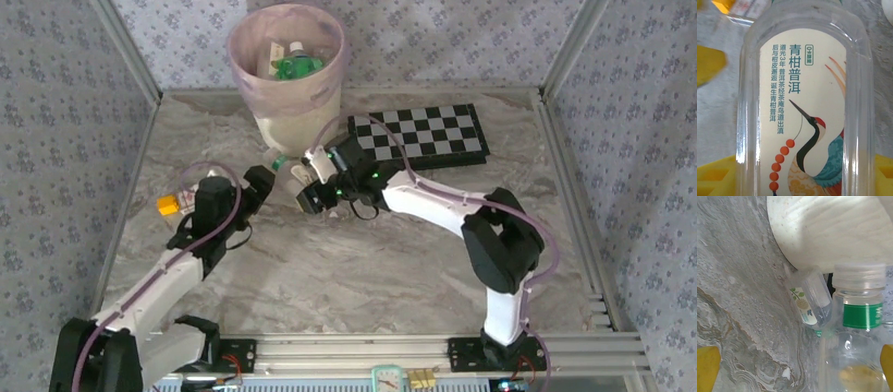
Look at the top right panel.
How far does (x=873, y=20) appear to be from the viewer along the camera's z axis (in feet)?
0.78

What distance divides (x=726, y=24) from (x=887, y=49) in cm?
31.8

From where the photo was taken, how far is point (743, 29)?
12.82 inches

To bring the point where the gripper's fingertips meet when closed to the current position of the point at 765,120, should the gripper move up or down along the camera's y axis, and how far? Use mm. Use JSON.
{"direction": "up", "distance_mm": 26}

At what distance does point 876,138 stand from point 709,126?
25.6 cm

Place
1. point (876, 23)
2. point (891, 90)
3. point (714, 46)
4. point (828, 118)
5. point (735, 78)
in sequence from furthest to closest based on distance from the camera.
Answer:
1. point (714, 46)
2. point (735, 78)
3. point (876, 23)
4. point (891, 90)
5. point (828, 118)

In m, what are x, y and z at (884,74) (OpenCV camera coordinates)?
(0.120, -0.031, 0.206)

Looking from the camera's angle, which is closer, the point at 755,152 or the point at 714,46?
the point at 755,152

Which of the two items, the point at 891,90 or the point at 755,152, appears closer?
the point at 755,152

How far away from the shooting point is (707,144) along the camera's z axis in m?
0.26

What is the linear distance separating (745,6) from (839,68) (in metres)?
0.33

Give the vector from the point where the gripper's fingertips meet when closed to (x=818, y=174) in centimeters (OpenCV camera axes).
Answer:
(0.4, -0.7, -3.5)

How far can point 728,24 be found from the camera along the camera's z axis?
34.6 cm

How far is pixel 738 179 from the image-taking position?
0.07 metres

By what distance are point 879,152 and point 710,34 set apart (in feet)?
1.28

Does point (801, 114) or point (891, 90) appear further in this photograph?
point (891, 90)

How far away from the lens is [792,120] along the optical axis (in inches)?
2.44

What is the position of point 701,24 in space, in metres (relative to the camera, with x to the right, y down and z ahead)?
(-0.217, -0.173, 0.378)

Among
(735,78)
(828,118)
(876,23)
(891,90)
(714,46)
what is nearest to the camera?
(828,118)

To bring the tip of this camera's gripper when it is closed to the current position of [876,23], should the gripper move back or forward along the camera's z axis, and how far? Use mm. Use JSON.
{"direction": "forward", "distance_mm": 141}

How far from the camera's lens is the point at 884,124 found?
18.8 centimetres

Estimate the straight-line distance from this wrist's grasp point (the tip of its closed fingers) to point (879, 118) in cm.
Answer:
14.0

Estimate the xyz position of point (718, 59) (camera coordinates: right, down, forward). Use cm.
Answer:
(-7.8, -4.0, 16.6)

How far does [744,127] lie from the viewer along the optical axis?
69mm

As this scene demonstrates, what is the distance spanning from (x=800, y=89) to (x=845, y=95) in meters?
0.02

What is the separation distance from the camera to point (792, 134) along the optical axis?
0.201 feet

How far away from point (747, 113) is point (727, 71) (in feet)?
0.85
